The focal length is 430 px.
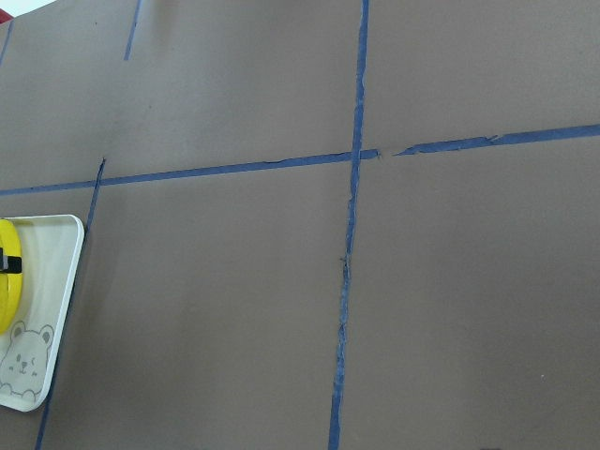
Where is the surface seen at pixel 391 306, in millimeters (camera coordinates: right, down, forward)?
(81, 74, 391)

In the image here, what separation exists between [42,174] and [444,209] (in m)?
0.639

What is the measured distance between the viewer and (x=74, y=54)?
761 mm

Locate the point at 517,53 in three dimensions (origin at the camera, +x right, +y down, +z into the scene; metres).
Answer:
(0.199, -0.157, 0.399)

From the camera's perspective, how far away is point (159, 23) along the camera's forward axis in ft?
2.192

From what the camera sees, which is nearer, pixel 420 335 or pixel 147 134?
pixel 420 335

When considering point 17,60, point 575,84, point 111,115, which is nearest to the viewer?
point 575,84

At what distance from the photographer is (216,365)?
45.9 cm

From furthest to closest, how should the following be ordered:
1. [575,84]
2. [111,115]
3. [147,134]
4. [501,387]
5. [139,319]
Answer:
[111,115] > [147,134] > [139,319] > [575,84] > [501,387]

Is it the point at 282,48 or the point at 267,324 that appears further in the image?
the point at 282,48

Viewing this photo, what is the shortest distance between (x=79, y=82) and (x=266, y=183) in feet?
1.488

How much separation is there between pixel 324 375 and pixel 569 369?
198 mm

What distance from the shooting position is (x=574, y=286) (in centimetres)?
33.2

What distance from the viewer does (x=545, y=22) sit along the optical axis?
395mm

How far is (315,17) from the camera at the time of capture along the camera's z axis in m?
0.524

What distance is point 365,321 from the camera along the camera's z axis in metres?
0.398

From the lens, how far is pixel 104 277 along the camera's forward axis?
0.574 meters

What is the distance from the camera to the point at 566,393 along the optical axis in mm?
316

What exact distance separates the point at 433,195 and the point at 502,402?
0.591 ft

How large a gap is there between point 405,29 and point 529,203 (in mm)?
229

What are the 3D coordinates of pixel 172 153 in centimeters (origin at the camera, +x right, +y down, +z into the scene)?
(-17.0, -9.3, 57.6)

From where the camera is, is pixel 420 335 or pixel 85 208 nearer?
pixel 420 335

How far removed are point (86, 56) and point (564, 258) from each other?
76.7cm
